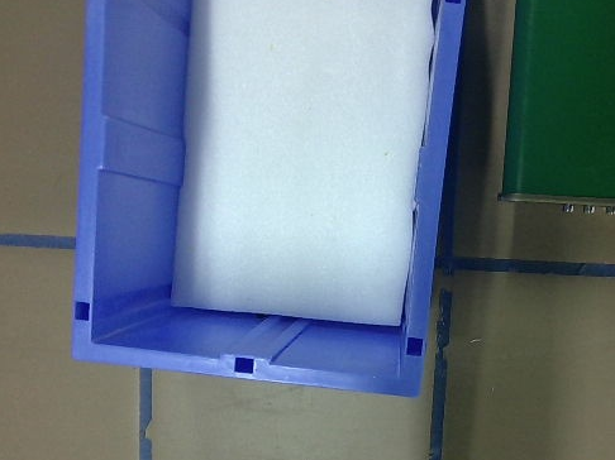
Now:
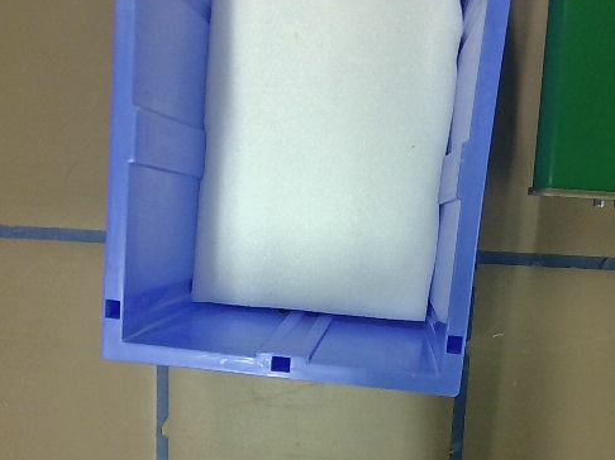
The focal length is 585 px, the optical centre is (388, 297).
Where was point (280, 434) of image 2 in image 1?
[261, 438]
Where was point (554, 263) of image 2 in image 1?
[531, 269]
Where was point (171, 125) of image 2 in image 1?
[146, 134]
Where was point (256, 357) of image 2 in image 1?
[220, 358]
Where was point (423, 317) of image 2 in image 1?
[397, 322]
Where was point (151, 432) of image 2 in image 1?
[134, 435]
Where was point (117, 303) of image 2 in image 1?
[86, 305]
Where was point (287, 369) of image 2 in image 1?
[251, 370]
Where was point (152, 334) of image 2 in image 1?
[124, 336]
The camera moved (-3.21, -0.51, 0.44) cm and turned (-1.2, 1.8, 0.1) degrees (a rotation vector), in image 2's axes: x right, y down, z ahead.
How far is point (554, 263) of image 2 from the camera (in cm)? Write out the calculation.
In image 1: (531, 269)
Lens distortion: small
Without the rotation = (531, 269) rotated by (1.2, -1.8, -0.1) degrees = (512, 257)
Shift in x = 512 - 554 = -42 px
Pixels from centre = 512 - 388 = 124 px
Depth = (focal length · move right - pixels from centre · move ahead) / shift = (585 · (-3.21) - 124 · 0.44) / (-42) = (-1877.85 - 54.56) / (-42) = -1932.41 / (-42) = 46.0 cm
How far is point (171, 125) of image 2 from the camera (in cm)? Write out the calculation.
In image 1: (146, 134)
Lens distortion: small
Without the rotation = (146, 134) rotated by (1.2, -1.8, -0.1) degrees = (122, 119)
Shift in x = 122 - 171 = -49 px
Pixels from centre = 122 - 388 = -266 px
Depth = (focal length · move right - pixels from centre · move ahead) / shift = (585 · (-3.21) - (-266) · 0.44) / (-49) = (-1877.85 - (-117.04)) / (-49) = -1760.81 / (-49) = 35.9 cm
